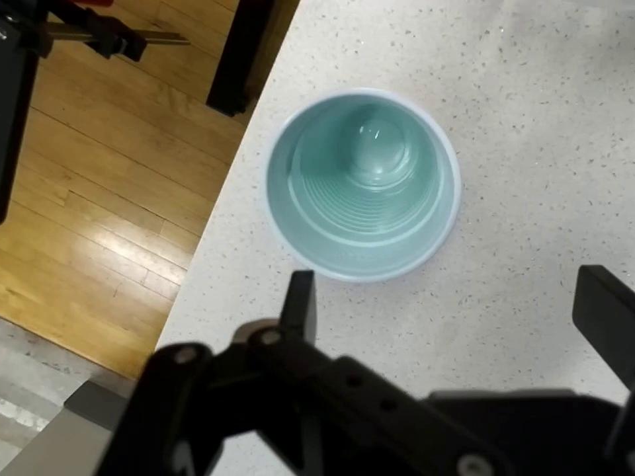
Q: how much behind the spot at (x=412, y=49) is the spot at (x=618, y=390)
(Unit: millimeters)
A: It's 50 millimetres deeper.
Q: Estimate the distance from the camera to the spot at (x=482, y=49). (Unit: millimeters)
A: Estimated at 315 millimetres.
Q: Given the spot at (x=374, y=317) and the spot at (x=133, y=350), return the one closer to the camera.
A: Going with the spot at (x=374, y=317).
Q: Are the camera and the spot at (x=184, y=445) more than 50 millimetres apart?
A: Yes
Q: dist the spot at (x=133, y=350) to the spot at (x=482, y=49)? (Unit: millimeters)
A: 1418 millimetres or so.
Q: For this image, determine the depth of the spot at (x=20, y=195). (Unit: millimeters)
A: Maybe 1367 millimetres.
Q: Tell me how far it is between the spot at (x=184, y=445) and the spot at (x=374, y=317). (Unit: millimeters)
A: They're about 316 millimetres apart.
